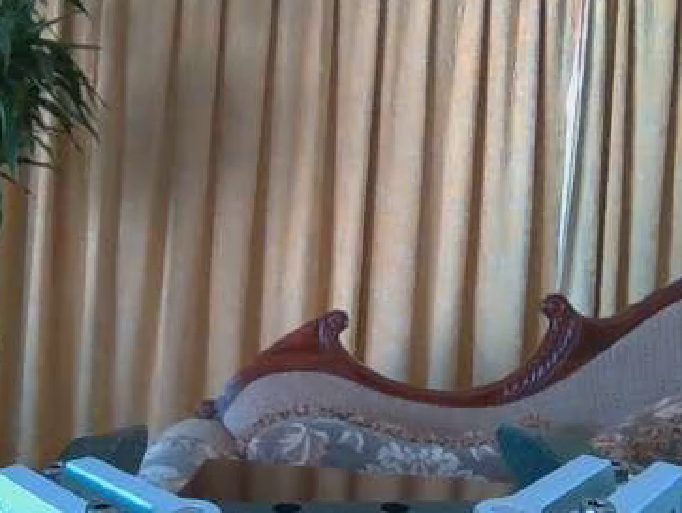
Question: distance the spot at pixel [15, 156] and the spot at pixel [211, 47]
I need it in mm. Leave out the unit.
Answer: 974

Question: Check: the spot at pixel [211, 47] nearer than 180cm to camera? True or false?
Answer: False

